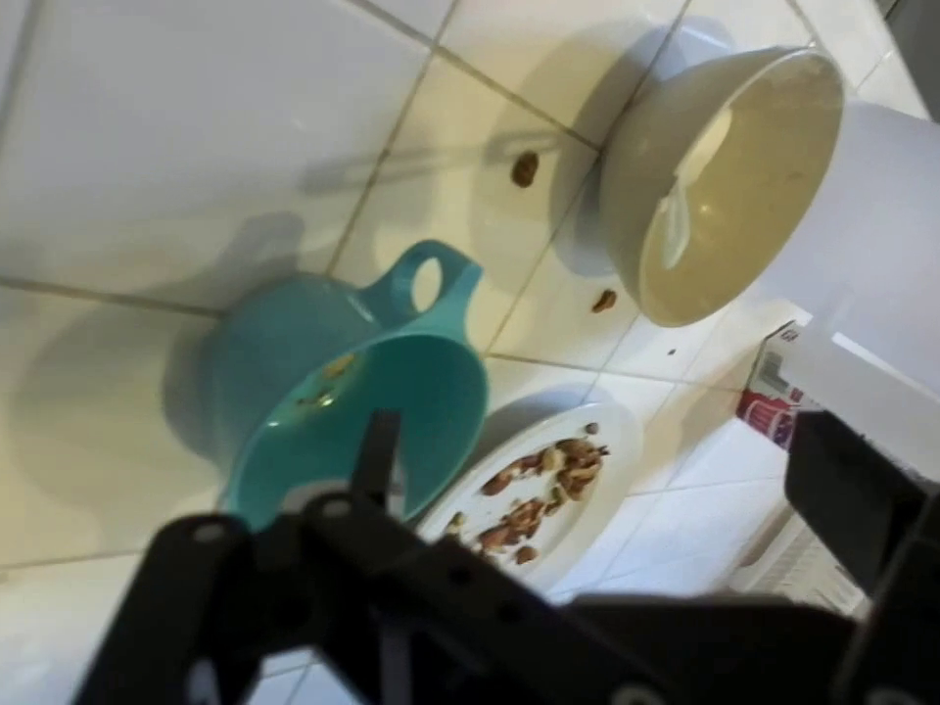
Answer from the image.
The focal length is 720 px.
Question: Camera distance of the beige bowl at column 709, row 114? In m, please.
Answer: around 0.261 metres

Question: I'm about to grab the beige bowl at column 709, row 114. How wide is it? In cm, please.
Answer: around 11.2 centimetres

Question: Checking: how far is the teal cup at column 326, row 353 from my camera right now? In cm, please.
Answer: around 20.7 centimetres

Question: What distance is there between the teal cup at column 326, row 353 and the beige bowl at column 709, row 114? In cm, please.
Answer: around 16.4 centimetres

